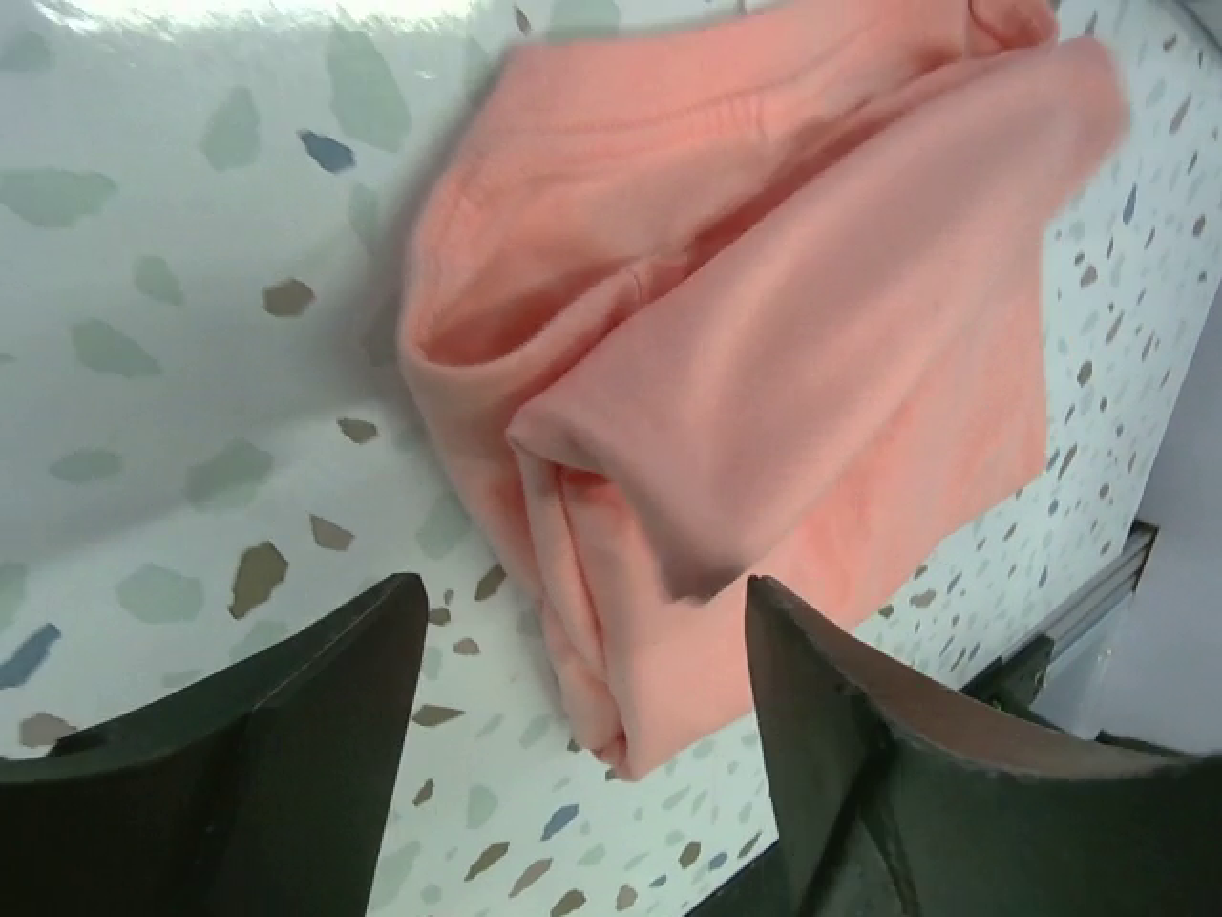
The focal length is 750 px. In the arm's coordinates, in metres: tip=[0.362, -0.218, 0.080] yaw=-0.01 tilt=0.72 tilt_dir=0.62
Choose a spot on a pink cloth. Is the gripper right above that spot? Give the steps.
Pink cloth: pixel (718, 335)
Spot straight below the gripper: (459, 482)
Gap right in the image: about 0.055 m
Gap up in the image: about 0.039 m
Image right, in the arm's axes = (cos(yaw), sin(yaw)) = (cos(-0.01), sin(-0.01)) = (1.000, -0.010)
Image up, in the arm's axes = (-sin(yaw), cos(yaw)) = (0.010, 1.000)
Move = gap right * image right + gap up * image up = 0.055 * (1.000, -0.010) + 0.039 * (0.010, 1.000) = (0.055, 0.038) m
Target = tip + move = (0.362, -0.218) + (0.055, 0.038) = (0.417, -0.180) m
Distance to move = sqrt(0.055^2 + 0.038^2) = 0.067 m
Lined up (within 0.02 m)? 0.067 >= 0.02, so no
